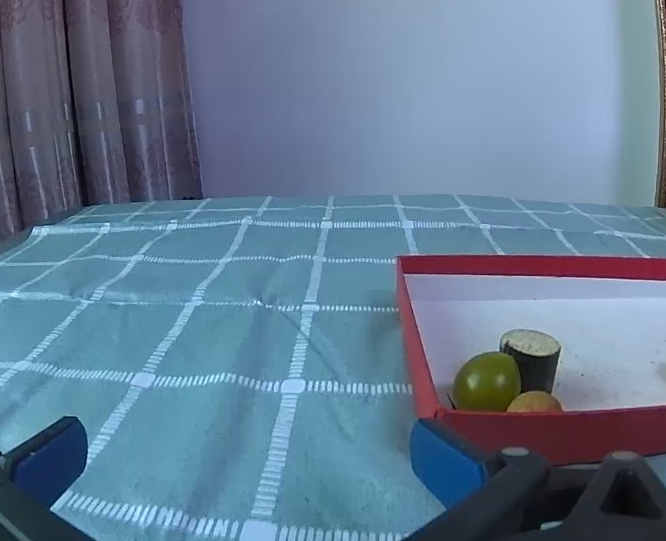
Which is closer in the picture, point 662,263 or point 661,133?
point 662,263

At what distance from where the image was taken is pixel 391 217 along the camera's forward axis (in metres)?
0.605

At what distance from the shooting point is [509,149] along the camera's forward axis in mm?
1134

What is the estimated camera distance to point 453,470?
0.113 meters

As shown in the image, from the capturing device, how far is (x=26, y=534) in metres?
0.058

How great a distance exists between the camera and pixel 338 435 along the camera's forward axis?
0.232 m

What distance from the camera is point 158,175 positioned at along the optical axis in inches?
49.24

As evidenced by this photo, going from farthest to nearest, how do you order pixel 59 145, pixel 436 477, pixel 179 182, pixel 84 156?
1. pixel 179 182
2. pixel 84 156
3. pixel 59 145
4. pixel 436 477

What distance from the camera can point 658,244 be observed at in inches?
20.63

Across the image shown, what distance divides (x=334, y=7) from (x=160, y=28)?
480mm

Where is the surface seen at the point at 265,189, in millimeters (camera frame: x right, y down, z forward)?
(-181, -221, 1360)

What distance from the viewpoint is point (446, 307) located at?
0.356 meters

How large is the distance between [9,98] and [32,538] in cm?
96.6

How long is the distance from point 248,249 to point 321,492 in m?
0.326

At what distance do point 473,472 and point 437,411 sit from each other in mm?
94

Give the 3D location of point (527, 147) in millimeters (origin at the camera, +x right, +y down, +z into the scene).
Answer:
(470, -293, 1119)

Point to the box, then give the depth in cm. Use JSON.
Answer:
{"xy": [603, 423], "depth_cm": 18.9}

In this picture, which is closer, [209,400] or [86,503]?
[86,503]
